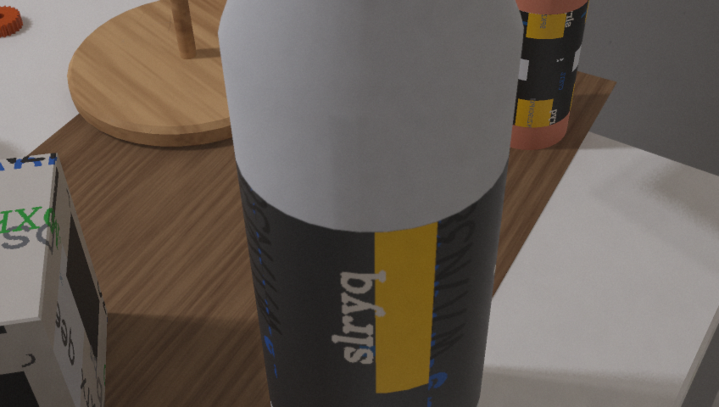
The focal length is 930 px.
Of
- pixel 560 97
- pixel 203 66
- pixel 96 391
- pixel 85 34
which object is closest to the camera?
pixel 96 391

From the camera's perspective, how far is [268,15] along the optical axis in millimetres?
206

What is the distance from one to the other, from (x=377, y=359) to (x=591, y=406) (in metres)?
0.140

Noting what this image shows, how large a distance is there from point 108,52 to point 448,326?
338 millimetres

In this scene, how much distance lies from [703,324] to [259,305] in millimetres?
213

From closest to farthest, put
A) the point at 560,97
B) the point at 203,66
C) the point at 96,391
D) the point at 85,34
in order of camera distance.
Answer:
the point at 96,391
the point at 560,97
the point at 203,66
the point at 85,34

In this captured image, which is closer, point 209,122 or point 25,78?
point 209,122

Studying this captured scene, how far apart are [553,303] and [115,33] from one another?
0.304 meters

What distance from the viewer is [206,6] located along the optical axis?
56.5 cm

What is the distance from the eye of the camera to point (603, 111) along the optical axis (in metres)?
0.851

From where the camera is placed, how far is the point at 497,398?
0.371m

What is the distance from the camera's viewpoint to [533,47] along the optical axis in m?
0.440

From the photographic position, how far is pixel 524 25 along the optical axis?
434mm

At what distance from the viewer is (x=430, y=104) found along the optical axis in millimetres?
205

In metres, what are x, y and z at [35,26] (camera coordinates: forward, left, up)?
(0.579, 0.203, 0.111)

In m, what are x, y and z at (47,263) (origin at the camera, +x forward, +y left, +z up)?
(0.305, 0.103, -0.020)

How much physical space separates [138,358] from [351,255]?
0.186m

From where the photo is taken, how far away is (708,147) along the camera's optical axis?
813mm

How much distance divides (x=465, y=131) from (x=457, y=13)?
0.028 m

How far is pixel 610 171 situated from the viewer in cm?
47.0

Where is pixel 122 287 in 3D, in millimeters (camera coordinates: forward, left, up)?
(418, 107, -38)

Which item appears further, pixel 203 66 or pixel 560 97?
pixel 203 66
